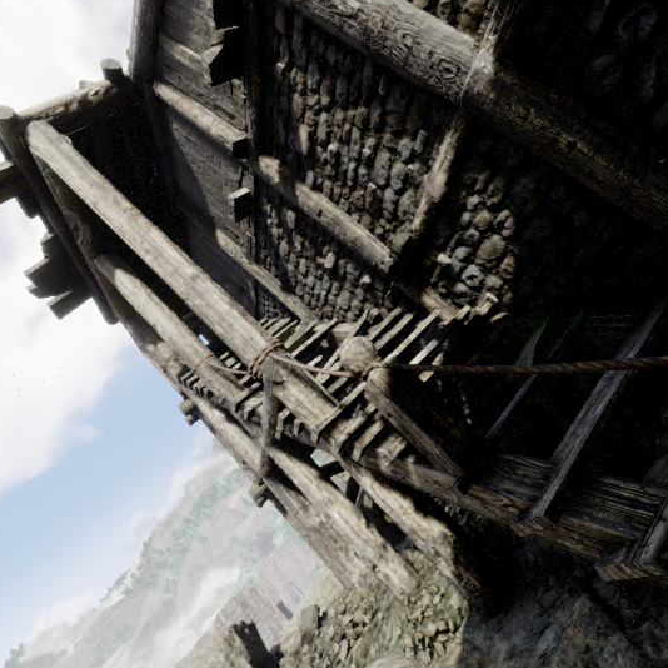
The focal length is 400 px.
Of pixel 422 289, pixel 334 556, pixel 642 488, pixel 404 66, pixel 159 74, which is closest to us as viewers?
pixel 642 488

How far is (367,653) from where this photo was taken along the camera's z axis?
5575 mm

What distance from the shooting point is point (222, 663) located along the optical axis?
8.79 m

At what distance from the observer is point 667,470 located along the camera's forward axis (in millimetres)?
2035

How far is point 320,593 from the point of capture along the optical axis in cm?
1027

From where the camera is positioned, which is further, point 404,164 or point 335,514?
point 335,514

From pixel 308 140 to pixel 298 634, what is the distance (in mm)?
9911

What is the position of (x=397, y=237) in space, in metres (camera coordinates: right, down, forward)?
(0.73, -1.10, 4.54)

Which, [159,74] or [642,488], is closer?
[642,488]

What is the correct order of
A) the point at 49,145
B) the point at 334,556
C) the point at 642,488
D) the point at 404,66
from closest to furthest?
the point at 642,488
the point at 404,66
the point at 49,145
the point at 334,556

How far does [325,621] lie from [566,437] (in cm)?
883

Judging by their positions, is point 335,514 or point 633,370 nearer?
point 633,370

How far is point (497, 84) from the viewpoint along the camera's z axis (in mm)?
2990

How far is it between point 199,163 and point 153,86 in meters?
1.29

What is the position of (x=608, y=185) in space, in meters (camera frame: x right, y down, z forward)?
(2.01, -1.08, 2.84)

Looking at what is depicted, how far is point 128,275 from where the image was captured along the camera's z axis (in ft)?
24.6

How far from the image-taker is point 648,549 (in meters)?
1.66

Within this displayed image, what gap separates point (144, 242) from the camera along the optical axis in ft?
16.6

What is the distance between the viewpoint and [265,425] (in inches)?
216

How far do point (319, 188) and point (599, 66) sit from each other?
11.5 feet

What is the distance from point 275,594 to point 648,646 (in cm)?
5705

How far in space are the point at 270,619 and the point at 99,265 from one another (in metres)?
30.7

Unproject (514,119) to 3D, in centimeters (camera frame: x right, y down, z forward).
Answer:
(140, -165, 303)
